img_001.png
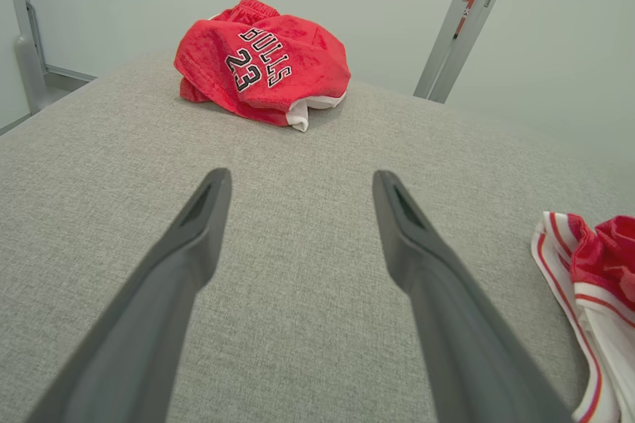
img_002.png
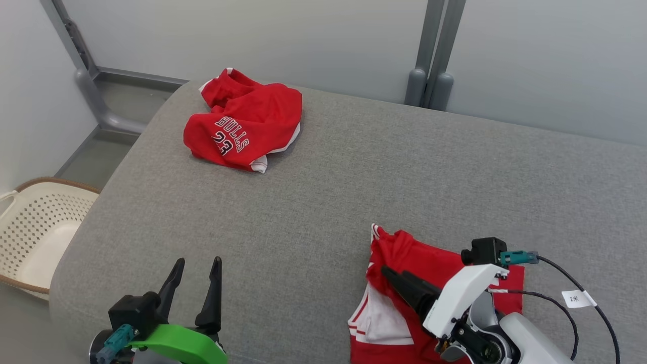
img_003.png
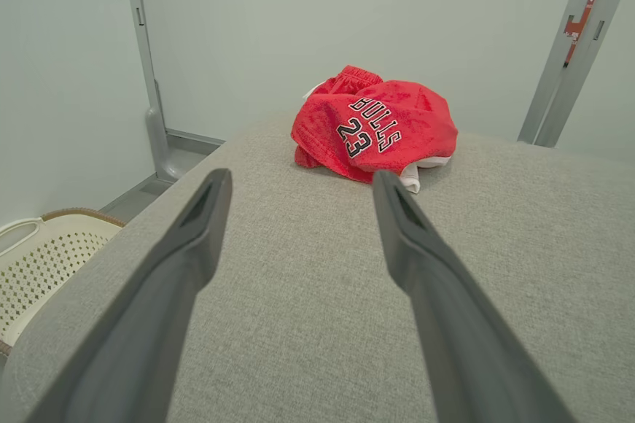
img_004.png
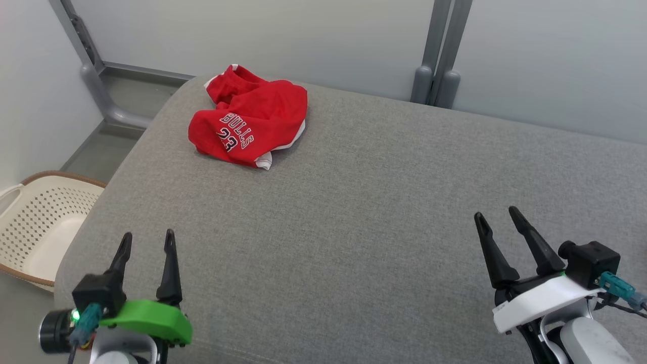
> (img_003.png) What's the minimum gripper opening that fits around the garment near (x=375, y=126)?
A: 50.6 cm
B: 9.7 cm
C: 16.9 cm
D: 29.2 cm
C
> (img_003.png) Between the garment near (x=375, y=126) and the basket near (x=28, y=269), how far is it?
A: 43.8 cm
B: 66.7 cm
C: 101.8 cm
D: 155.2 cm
B
